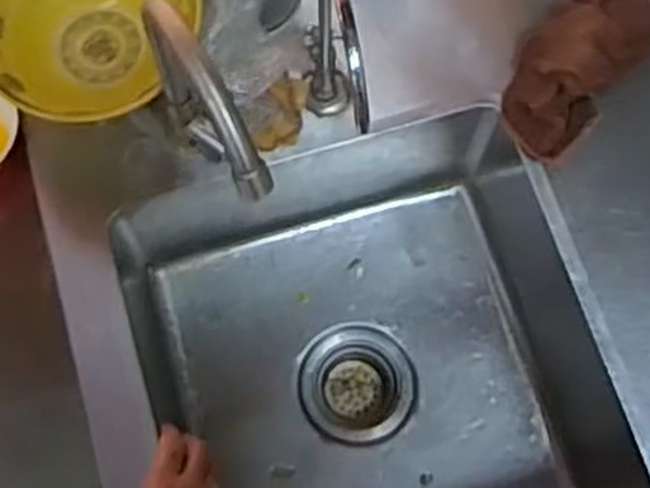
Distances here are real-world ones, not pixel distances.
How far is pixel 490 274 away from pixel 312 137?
26.3 cm

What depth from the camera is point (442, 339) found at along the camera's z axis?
37.07 inches

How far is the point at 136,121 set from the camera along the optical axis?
78.4 centimetres

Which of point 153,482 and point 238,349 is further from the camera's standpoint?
point 238,349

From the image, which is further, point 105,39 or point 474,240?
point 474,240

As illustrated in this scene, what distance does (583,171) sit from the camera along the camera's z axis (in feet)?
2.569

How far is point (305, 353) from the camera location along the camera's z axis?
0.943 meters

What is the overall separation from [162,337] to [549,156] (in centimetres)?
40.0

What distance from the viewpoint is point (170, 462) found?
71.5 centimetres

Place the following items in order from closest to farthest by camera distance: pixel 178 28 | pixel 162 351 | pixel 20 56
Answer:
pixel 178 28
pixel 20 56
pixel 162 351

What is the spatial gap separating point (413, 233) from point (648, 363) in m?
0.292

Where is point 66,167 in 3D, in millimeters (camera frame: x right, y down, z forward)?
(-219, -64, 782)

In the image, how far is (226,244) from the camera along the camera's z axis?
38.49 inches

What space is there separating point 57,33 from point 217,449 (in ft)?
1.376

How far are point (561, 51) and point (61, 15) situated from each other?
0.427 metres

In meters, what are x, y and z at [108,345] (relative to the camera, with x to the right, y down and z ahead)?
(-0.174, 0.081, 0.749)

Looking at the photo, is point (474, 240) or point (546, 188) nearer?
point (546, 188)

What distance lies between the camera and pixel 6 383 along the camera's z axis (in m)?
0.796

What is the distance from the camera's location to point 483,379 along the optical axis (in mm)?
933

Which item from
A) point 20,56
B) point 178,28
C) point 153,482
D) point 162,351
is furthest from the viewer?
point 162,351

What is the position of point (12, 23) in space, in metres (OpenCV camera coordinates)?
(-0.265, -0.186, 0.774)

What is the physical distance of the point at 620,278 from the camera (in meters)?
0.770

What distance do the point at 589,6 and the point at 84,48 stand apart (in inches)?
17.09
